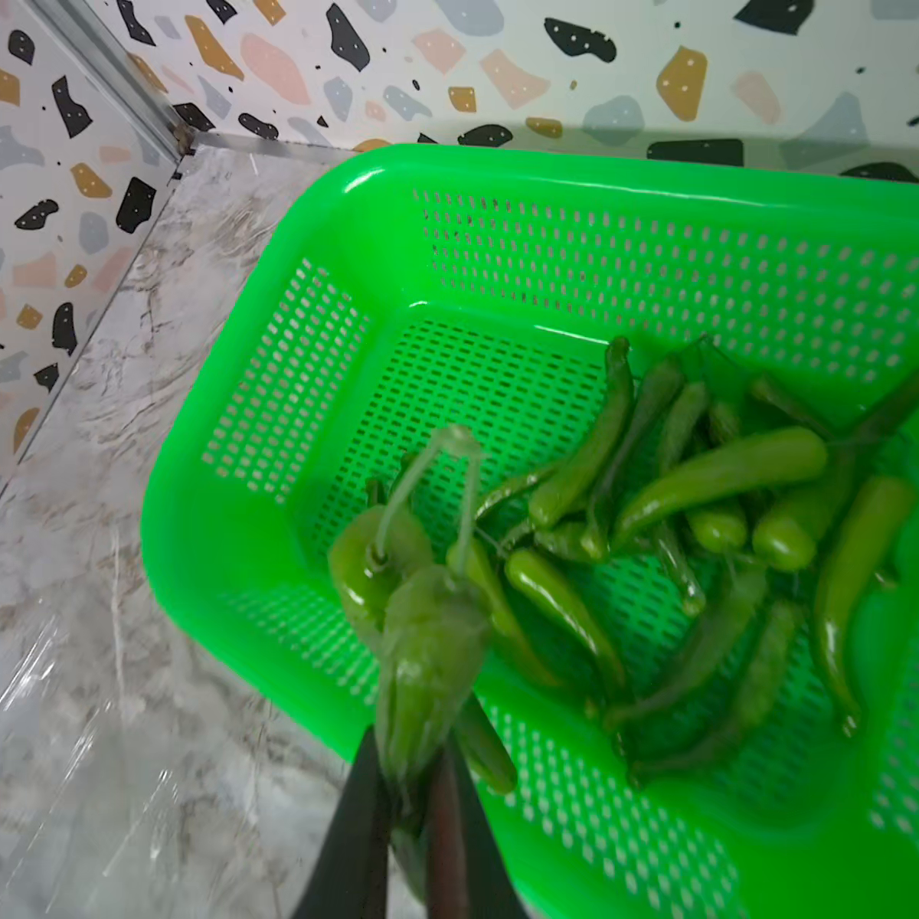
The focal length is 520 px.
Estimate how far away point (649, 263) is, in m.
0.256
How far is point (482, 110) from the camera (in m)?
0.368
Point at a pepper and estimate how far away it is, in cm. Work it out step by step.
Pixel: (886, 499)
Edges: (829, 692), (884, 476)
Size in the image = √((884 − 829)² + (692 − 476)²) = 223 px
True size ≈ 8.7 cm
Depth = focal length × true size ÷ size in the image = 520 × 8.7 ÷ 223 = 20.3 cm
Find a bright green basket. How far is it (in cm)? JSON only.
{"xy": [446, 279], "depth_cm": 33.8}
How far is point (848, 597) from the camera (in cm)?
21.3
